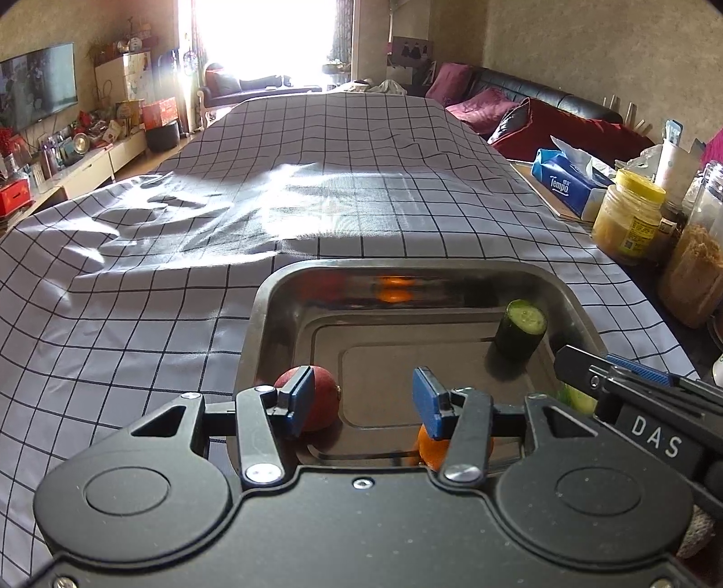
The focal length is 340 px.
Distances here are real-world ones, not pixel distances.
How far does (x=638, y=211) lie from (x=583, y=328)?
0.708ft

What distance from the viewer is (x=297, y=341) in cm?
23.6

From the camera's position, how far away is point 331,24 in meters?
3.095

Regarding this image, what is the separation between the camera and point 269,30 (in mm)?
3079

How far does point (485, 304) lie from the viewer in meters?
0.269

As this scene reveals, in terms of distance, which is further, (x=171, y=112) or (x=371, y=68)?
(x=371, y=68)

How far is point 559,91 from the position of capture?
1521 mm

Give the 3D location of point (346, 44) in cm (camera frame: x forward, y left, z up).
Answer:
(321.2, 21.8, 298.2)

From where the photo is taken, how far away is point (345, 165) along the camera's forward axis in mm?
487

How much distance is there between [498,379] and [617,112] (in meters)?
1.903

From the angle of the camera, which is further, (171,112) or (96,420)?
(171,112)

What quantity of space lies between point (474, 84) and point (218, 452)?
3337 millimetres

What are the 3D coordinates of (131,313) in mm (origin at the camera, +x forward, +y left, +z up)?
(252, 211, -17)

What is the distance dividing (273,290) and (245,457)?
7.04 inches

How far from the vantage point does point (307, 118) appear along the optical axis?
0.570m

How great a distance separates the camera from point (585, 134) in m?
0.690

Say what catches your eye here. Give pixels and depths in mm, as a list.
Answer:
- orange [429,448]: 155 mm

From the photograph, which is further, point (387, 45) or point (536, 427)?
point (387, 45)
